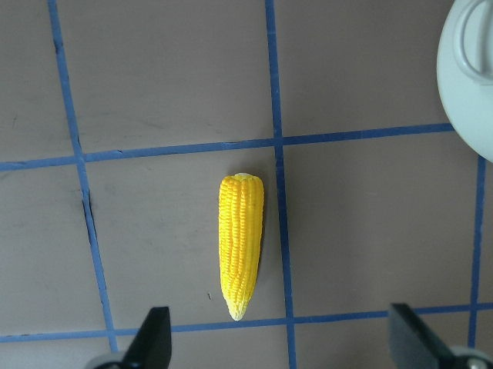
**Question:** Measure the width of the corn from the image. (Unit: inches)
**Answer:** Approximately 1.9 inches.

